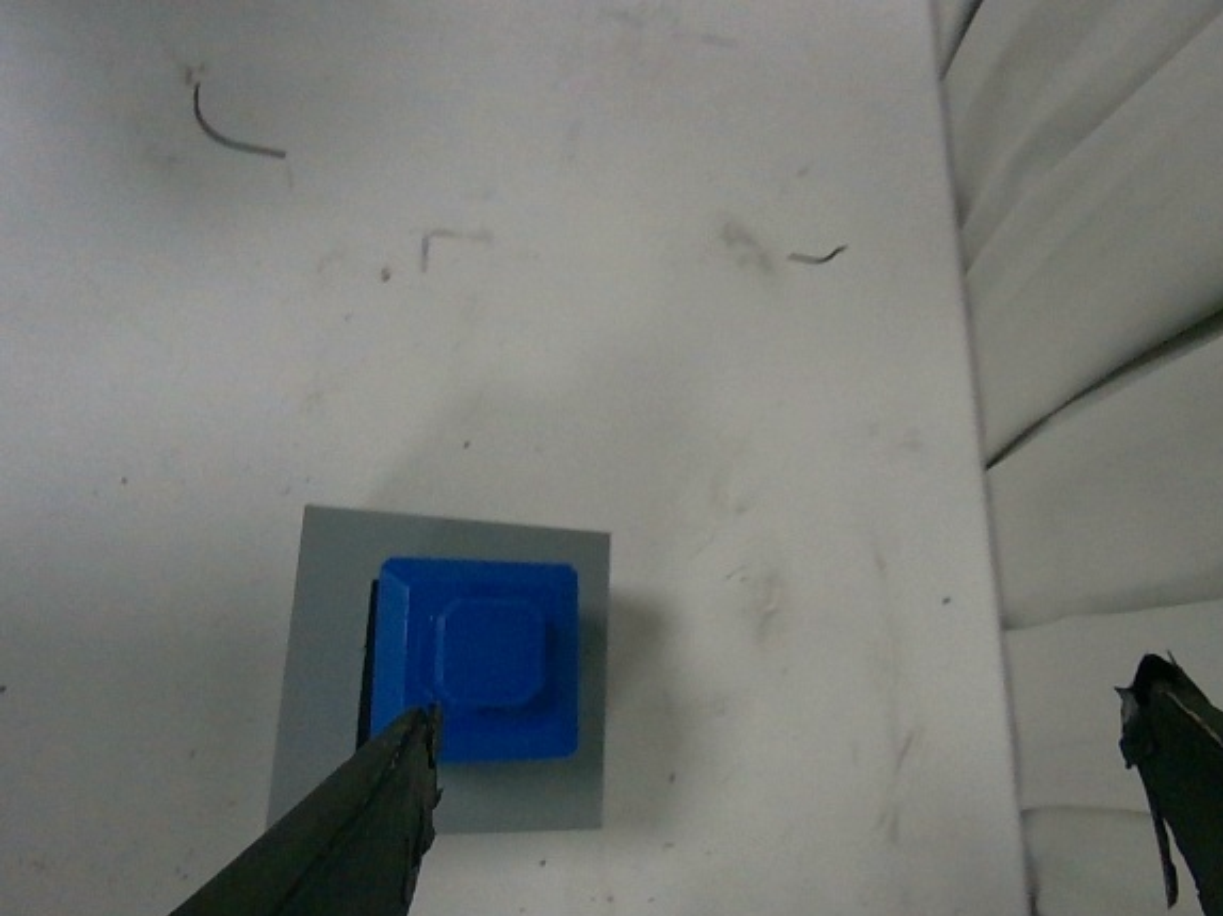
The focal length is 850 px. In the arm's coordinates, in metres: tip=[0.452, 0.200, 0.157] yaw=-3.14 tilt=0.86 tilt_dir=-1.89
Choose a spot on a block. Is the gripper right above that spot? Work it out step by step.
Block: pixel (480, 661)
Where the gripper would land: (555, 734)
Gap right in the picture ≈ -0.020 m
Gap up in the picture ≈ 0.013 m
Picture right, in the arm's axes = (cos(yaw), sin(yaw)) = (cos(-3.14), sin(-3.14)) = (-1.000, -0.002)
Picture up, in the arm's axes = (-sin(yaw), cos(yaw)) = (0.002, -1.000)
Move = gap right * picture right + gap up * picture up = -0.020 * (-1.000, -0.002) + 0.013 * (0.002, -1.000) = (0.020, -0.013) m
Goal = tip + move = (0.452, 0.200) + (0.020, -0.013) = (0.472, 0.187) m
Distance to move = sqrt(0.020^2 + (-0.013)^2) = 0.024 m
Lined up (within 0.02 m)? 0.024 >= 0.02, so no
